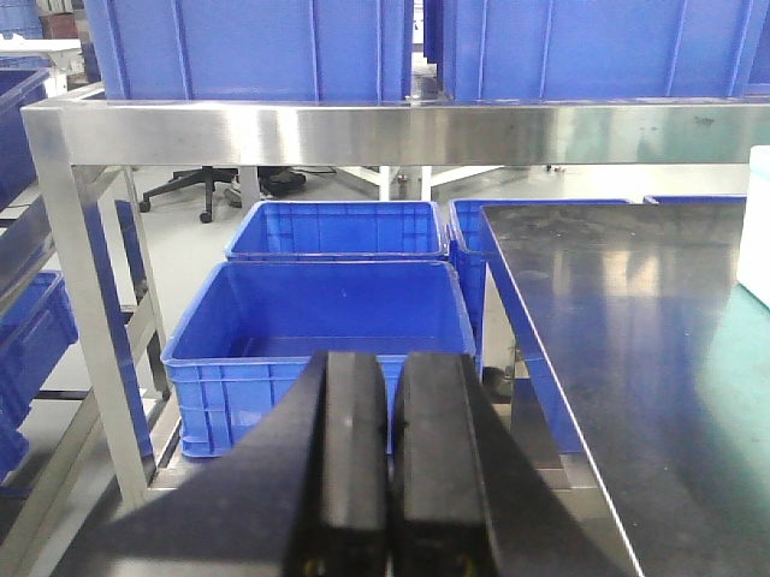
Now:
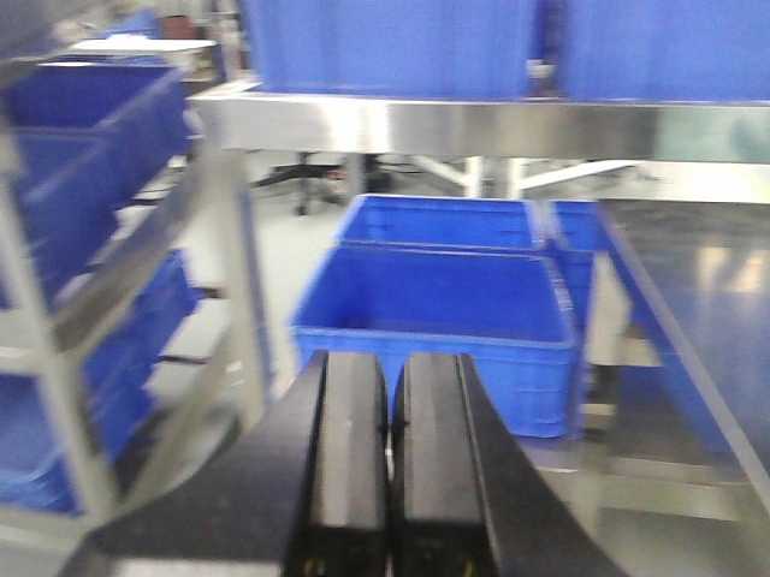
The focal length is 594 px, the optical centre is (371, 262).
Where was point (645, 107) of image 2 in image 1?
[532, 108]
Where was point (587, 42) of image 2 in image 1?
[471, 40]
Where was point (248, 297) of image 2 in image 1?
[115, 330]
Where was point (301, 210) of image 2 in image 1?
[204, 218]
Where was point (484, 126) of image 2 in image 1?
[368, 132]
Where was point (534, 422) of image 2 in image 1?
hidden
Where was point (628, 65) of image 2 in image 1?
[514, 65]
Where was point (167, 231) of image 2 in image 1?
[36, 253]
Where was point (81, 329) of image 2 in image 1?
out of view
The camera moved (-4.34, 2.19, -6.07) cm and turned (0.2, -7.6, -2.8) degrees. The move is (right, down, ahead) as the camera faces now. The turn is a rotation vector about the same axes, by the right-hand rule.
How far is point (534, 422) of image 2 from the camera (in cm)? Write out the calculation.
Match in image 1: hidden, so can't triangulate
Depth ≈ 84.4 cm
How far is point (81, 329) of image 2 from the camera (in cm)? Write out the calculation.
Match in image 1: out of view, so can't triangulate
Depth ≈ 92.8 cm
